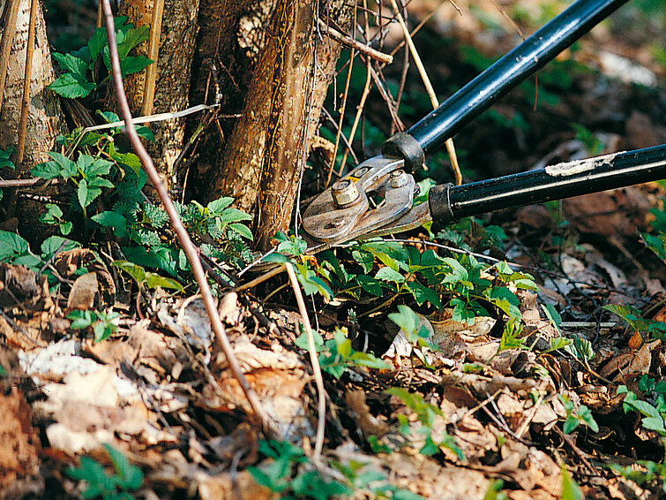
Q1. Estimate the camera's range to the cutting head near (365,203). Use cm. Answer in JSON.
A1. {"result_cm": 91.8}

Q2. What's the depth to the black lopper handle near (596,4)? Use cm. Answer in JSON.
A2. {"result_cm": 99.5}

